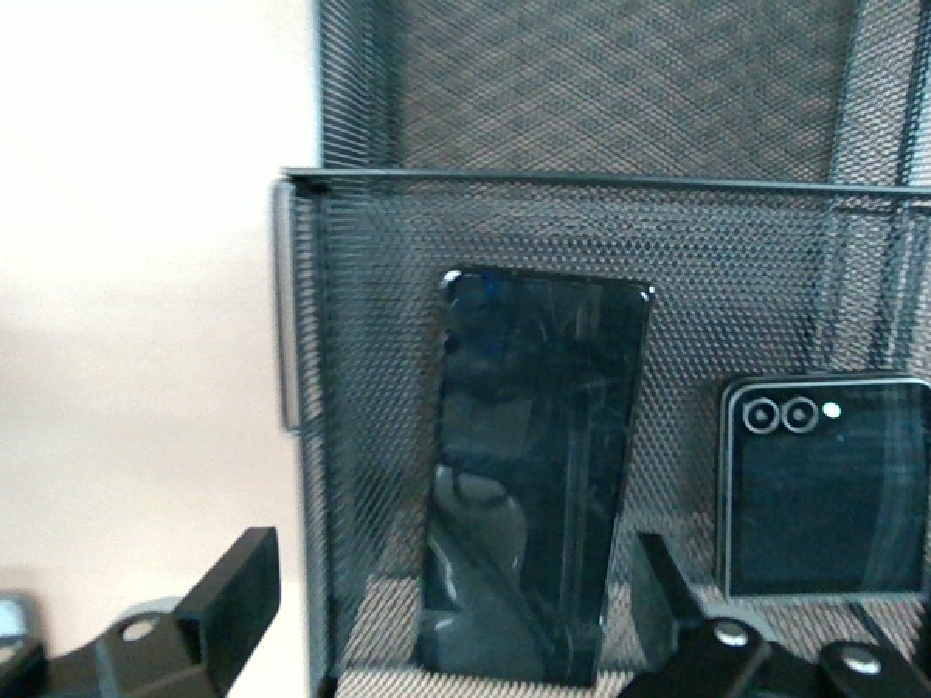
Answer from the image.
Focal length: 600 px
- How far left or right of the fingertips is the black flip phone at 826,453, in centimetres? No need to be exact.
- right 12 cm
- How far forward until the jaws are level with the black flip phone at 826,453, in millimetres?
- roughly 44 mm
